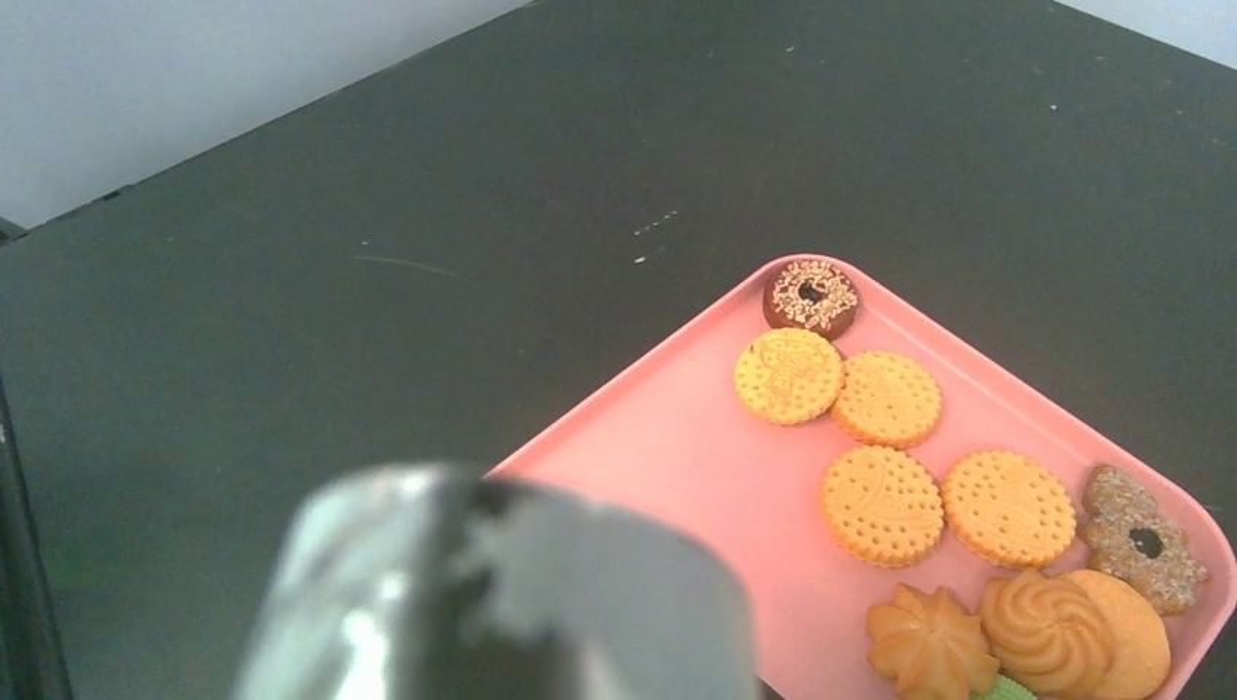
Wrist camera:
Question: how wide would u say the orange cookie at [878, 489] is
In metres, please. Reply in plain English.
Answer: I'd put it at 0.047 m.

